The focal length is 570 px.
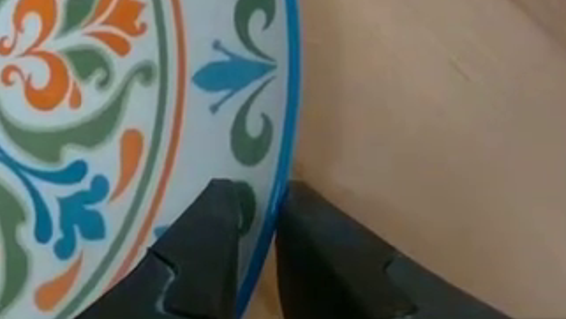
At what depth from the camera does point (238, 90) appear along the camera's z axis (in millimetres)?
118

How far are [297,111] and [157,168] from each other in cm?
3.3

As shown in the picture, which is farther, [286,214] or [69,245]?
[69,245]

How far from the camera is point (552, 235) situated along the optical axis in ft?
0.376

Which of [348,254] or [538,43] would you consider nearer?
[348,254]

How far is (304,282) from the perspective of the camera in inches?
3.38

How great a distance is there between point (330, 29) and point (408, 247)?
1.93 inches

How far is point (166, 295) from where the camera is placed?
0.210 ft

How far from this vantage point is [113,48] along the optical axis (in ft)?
0.418

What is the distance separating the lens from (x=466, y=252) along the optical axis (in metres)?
0.117

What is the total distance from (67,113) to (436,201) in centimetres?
8.3

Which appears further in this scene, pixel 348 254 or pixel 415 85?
pixel 415 85

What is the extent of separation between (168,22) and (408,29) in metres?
0.052

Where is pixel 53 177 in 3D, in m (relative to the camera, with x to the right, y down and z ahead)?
(-0.053, 0.004, 0.128)

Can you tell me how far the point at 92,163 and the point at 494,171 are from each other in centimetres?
8.4

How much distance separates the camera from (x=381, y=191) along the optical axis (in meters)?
0.122

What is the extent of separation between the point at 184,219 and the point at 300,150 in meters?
0.046

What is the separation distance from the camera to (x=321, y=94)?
0.126 meters

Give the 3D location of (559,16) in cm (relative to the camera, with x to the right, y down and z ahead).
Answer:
(5.5, -2.9, 11.8)

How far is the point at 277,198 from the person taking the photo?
0.366ft

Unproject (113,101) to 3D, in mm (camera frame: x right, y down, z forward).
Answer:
(-38, -13, 126)
